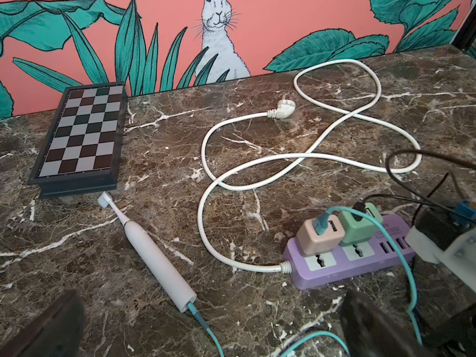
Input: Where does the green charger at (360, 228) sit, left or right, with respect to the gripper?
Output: right
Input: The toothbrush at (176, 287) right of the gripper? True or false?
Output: false
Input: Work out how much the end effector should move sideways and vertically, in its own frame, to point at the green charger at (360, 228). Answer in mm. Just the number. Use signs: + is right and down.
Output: (167, 111)
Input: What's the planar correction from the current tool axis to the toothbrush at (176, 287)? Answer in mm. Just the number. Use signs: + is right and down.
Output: (-39, 180)
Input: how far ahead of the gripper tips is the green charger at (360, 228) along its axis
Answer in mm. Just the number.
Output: 161
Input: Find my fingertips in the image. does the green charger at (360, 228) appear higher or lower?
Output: higher
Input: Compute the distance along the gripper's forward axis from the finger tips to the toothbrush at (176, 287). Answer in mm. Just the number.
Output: 146
